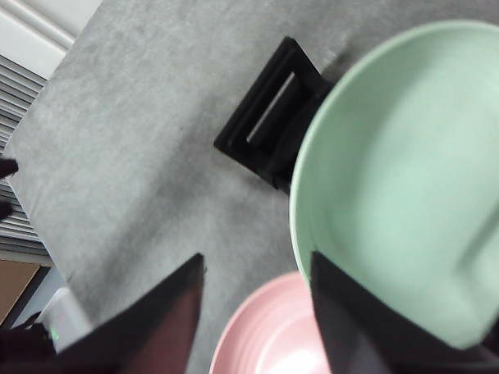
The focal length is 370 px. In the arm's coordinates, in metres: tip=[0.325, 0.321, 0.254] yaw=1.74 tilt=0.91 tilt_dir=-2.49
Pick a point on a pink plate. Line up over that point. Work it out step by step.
Pink plate: pixel (271, 335)
Going straight down, the gripper lands at: (395, 307)
Offset right in the image ≈ -0.104 m
Offset up in the image ≈ -0.021 m
Image right, in the arm's axes = (cos(yaw), sin(yaw)) = (cos(1.74), sin(1.74)) = (-0.168, 0.986)
Image up, in the arm's axes = (-sin(yaw), cos(yaw)) = (-0.986, -0.168)
Move = offset right * image right + offset up * image up = -0.104 * (-0.168, 0.986) + (-0.021) * (-0.986, -0.168) = (0.038, -0.099) m
New position = tip + move = (0.325, 0.321) + (0.038, -0.099) = (0.363, 0.222) m
Length of the move = sqrt(0.038^2 + (-0.099)^2) = 0.106 m
Lined up before moving (within 0.02 m)? 0.106 >= 0.02, so no
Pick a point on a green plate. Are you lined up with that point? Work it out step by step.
Green plate: pixel (400, 189)
Going straight down, the gripper lands at: (395, 307)
Offset right in the image ≈ 0.029 m
Offset up in the image ≈ 0.068 m
Image right, in the arm's axes = (cos(yaw), sin(yaw)) = (cos(1.74), sin(1.74)) = (-0.168, 0.986)
Image up, in the arm's axes = (-sin(yaw), cos(yaw)) = (-0.986, -0.168)
Move = offset right * image right + offset up * image up = 0.029 * (-0.168, 0.986) + 0.068 * (-0.986, -0.168) = (-0.072, 0.017) m
New position = tip + move = (0.325, 0.321) + (-0.072, 0.017) = (0.253, 0.338) m
Length of the move = sqrt((-0.072)^2 + 0.017^2) = 0.074 m
Lined up (within 0.02 m)? 0.074 >= 0.02, so no
